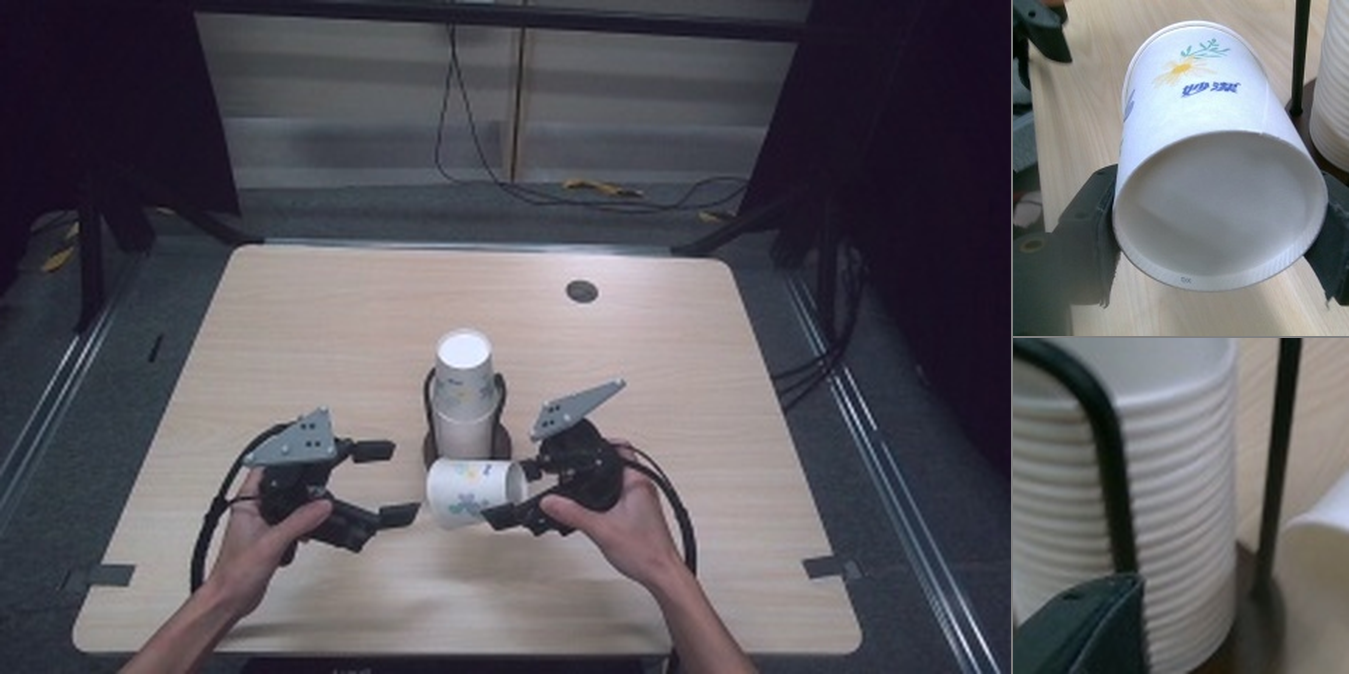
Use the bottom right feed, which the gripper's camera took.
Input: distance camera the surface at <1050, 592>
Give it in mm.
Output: The depth is 188 mm.
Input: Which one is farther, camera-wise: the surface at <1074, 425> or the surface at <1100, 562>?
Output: The surface at <1100, 562>.
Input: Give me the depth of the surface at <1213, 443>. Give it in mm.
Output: Its depth is about 172 mm.
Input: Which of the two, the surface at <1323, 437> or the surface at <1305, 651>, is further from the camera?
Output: That's the surface at <1323, 437>.
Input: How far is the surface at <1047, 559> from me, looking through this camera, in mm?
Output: That's 180 mm.
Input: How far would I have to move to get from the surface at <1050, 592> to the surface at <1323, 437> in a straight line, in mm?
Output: roughly 212 mm
